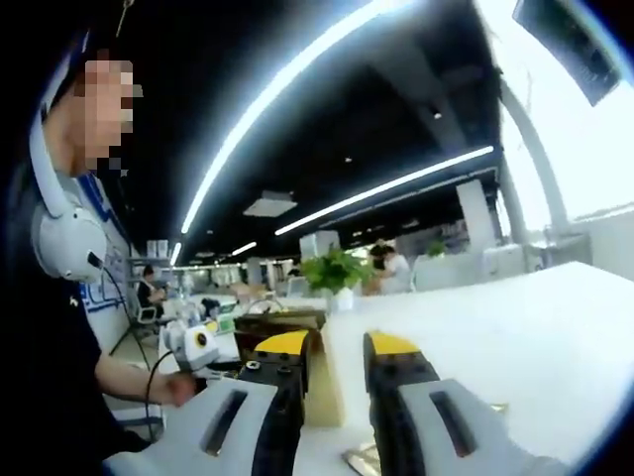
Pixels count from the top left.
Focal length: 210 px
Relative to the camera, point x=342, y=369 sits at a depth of 386 millimeters.
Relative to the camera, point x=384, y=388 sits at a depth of 64 millimeters.
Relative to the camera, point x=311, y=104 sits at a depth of 2177 millimeters.
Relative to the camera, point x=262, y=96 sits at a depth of 1539 millimeters.
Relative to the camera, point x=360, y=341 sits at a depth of 548 millimeters.
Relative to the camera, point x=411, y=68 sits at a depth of 1701 millimeters.
